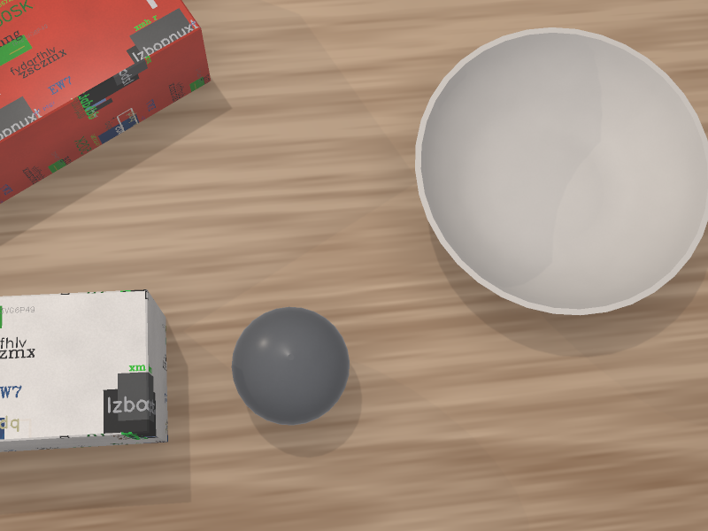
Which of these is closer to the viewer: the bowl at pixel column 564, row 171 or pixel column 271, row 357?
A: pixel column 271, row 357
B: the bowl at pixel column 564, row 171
A
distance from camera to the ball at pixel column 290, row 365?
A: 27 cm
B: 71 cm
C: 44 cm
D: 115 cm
C
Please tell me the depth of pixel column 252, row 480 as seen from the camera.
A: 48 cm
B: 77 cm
A
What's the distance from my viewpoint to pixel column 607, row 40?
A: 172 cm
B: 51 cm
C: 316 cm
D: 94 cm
B
